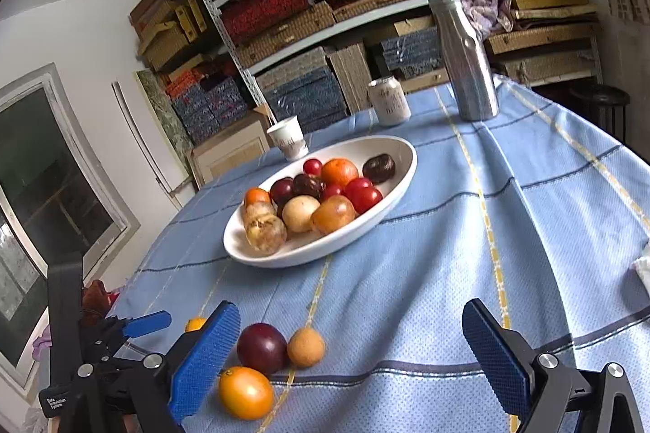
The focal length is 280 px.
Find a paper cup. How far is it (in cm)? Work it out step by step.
Location: (288, 138)
Edges: (274, 145), (303, 134)
Apparent span = sqrt((303 - 274)**2 + (145 - 134)**2) = 31 px
Real span ~ 6.5 cm
Distance = focal length * real span / apparent span = 280 * 6.5 / 31 = 58.7 cm
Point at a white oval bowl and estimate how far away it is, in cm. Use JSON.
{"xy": [396, 151], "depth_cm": 34.5}
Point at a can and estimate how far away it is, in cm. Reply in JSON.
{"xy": [389, 100], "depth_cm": 47.4}
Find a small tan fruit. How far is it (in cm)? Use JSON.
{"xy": [306, 347], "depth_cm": 17.4}
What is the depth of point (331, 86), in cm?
129.5
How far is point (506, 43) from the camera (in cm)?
89.7
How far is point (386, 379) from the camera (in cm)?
14.2
